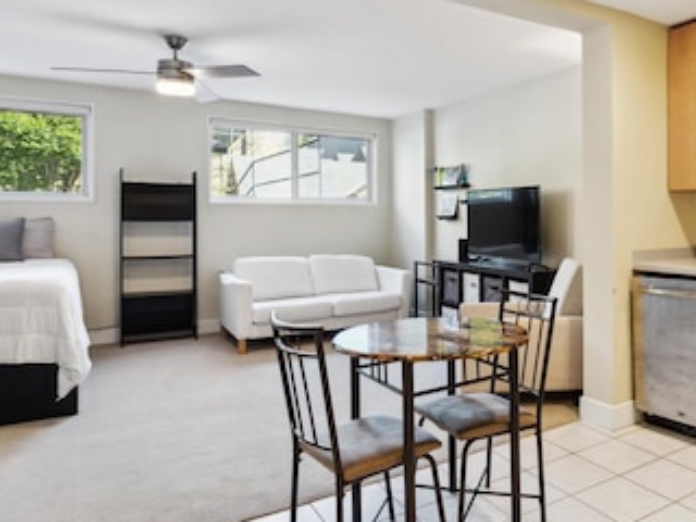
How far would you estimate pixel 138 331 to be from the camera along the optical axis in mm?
6525

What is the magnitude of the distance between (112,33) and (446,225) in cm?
375

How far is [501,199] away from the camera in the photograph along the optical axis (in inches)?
212

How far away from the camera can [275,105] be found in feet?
22.9

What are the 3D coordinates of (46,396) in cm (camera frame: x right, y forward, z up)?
(-177, 429, -81)

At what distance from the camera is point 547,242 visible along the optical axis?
515 cm

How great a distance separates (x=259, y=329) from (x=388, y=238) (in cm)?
250

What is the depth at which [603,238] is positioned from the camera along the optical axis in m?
3.27

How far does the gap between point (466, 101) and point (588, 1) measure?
10.6 feet

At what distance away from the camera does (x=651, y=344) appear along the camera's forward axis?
3161mm

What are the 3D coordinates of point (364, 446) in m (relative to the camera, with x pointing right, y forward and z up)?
(0.08, 2.17, -0.64)

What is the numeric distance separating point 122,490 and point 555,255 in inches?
141

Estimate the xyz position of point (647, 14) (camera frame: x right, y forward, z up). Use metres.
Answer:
(1.75, 3.10, 1.46)

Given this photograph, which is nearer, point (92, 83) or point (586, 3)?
point (586, 3)

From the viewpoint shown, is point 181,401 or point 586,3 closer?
point 586,3

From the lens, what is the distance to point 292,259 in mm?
6679

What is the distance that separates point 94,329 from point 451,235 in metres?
3.64

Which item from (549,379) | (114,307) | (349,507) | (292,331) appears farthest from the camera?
(114,307)

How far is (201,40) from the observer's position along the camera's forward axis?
4.54 m

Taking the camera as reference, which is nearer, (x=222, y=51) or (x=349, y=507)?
(x=349, y=507)

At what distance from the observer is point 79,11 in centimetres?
407

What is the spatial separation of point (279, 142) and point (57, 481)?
4647 millimetres

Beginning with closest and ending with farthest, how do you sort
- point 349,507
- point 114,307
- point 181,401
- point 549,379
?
1. point 349,507
2. point 549,379
3. point 181,401
4. point 114,307
